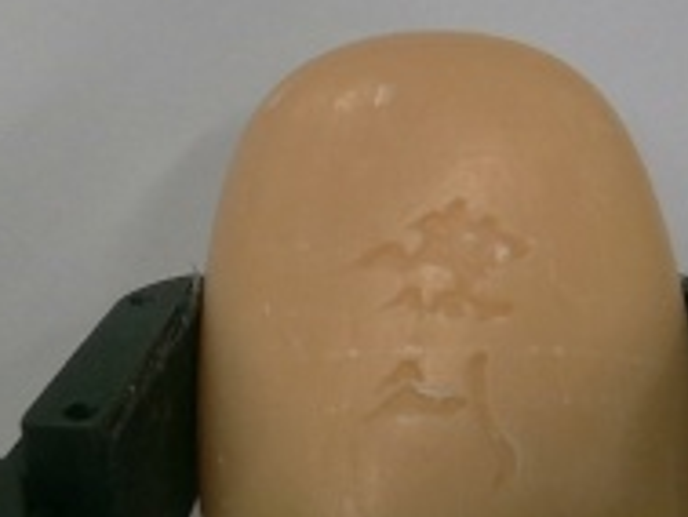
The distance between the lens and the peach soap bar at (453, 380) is 8 cm.
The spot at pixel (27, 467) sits 7 cm from the camera.
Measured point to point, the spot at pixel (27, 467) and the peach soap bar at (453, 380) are 4 cm apart.
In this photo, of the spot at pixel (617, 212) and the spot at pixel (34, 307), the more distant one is the spot at pixel (34, 307).
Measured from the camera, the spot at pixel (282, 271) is 8 cm away.
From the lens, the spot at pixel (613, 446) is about 8 cm away.
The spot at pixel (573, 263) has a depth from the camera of 8 cm.
